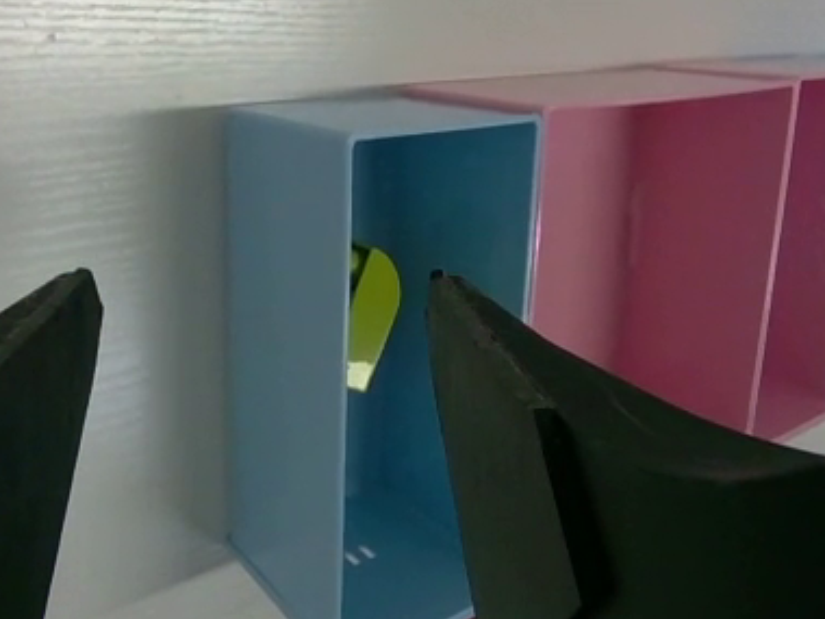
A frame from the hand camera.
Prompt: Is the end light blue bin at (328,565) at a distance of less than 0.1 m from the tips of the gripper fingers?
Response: no

